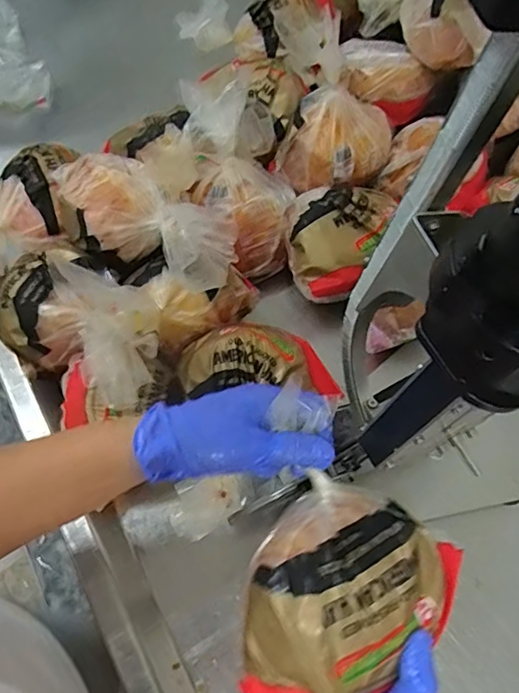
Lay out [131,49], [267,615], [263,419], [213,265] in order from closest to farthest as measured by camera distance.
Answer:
1. [267,615]
2. [263,419]
3. [213,265]
4. [131,49]

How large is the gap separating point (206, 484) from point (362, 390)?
169 millimetres

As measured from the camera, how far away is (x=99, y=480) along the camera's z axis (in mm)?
352

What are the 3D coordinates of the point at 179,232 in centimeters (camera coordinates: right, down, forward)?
(-7.0, -9.9, 47.0)

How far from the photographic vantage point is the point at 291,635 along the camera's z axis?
31.8cm

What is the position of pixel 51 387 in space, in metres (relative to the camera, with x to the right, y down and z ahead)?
(-0.219, 0.043, 0.570)

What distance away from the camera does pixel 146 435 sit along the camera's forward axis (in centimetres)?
34.3

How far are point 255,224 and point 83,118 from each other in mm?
378

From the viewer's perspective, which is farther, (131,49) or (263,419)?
(131,49)

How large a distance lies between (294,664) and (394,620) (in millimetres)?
65

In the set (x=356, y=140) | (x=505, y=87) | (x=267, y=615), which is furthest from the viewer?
(x=356, y=140)

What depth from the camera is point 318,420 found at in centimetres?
36.8

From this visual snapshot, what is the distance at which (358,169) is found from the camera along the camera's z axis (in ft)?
2.055

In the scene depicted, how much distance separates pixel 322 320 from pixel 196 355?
0.616ft

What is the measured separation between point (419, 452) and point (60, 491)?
34.8cm

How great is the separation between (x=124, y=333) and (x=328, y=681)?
286mm

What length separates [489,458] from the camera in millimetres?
529

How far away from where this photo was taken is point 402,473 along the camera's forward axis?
53.9cm

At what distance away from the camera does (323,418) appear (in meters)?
0.373

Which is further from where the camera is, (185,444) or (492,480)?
(492,480)

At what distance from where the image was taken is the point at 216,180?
1.930 feet

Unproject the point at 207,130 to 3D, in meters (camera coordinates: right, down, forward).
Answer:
(-0.053, -0.220, 0.553)

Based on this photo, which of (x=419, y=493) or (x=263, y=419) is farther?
(x=419, y=493)
